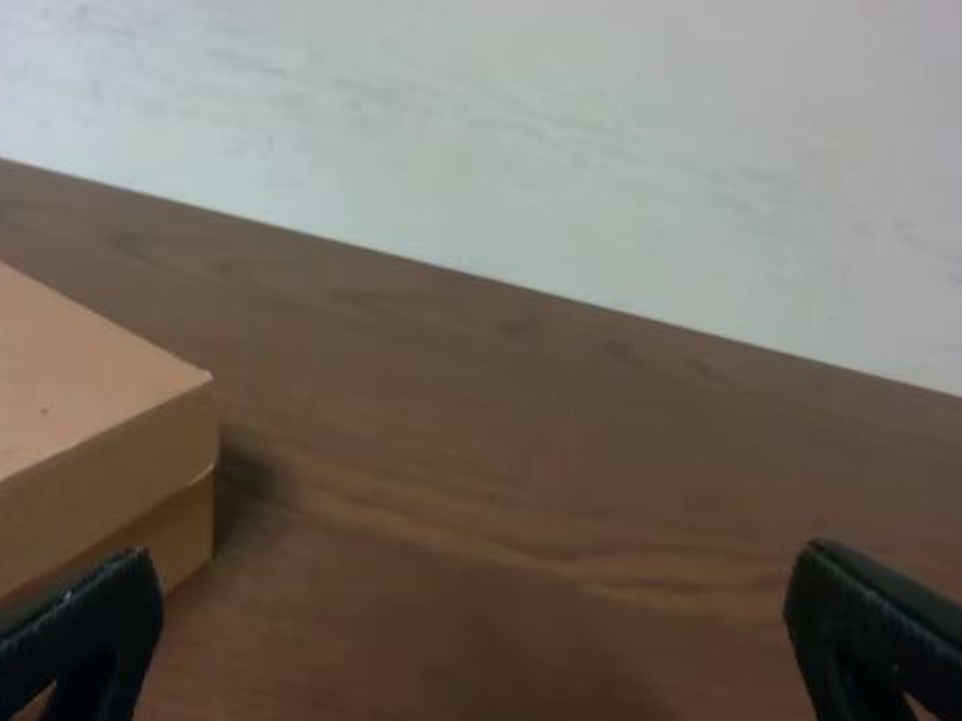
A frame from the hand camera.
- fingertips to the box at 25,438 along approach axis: 9 cm
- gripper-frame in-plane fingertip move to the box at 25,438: 13 cm to the left, 3 cm down
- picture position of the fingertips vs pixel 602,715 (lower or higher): higher
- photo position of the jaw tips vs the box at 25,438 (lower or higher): lower
